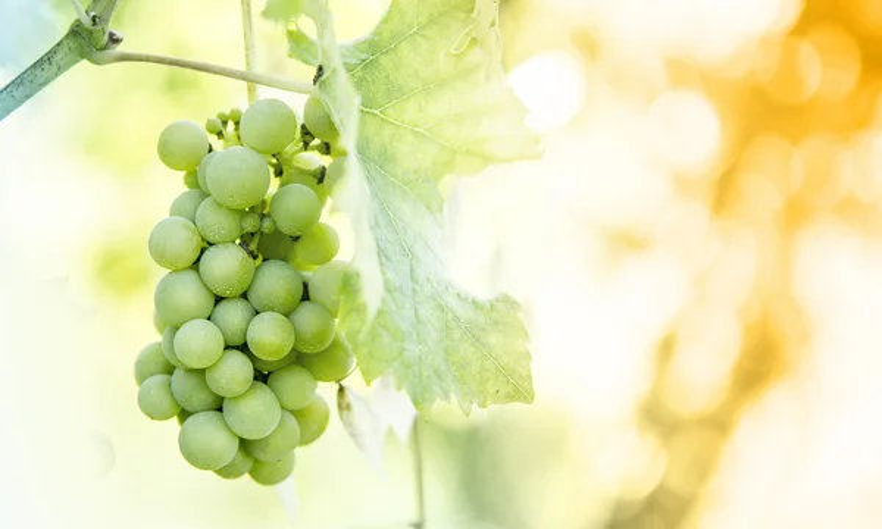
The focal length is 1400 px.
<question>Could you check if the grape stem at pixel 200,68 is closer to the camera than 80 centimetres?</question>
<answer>Yep.</answer>
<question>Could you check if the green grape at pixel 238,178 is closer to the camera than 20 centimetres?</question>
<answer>Nope.</answer>
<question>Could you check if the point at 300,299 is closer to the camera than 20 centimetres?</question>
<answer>Nope.</answer>
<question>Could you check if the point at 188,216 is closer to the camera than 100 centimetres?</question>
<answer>Yep.</answer>
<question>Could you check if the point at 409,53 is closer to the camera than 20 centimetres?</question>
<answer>Nope.</answer>
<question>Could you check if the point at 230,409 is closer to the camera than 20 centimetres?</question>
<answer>Nope.</answer>
